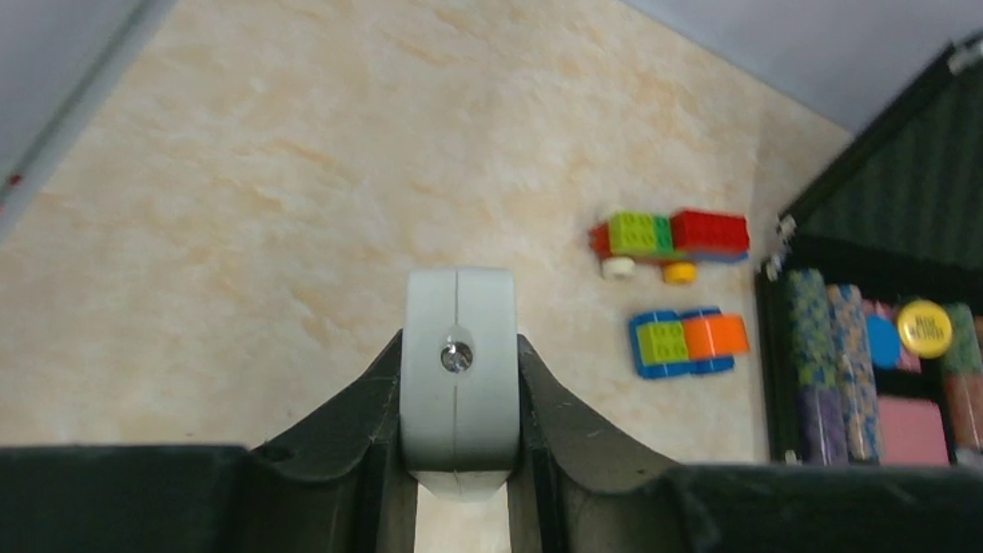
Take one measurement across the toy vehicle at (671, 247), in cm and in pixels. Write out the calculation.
Actual size ≈ 13.0 cm
Edge pixels: (592, 247), (748, 247)
Apparent size = 748 - 592 = 156 px
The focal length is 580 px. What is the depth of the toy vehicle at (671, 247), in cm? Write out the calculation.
Distance from the camera = focal length × actual size / apparent size = 580 × 13.0 / 156 = 48.3 cm
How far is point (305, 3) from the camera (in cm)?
50.1
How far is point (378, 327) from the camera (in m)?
0.439
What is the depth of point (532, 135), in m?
0.532
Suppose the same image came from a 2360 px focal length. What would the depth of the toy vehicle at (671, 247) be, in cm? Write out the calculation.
Distance from the camera = focal length × actual size / apparent size = 2360 × 13.0 / 156 = 196.7 cm
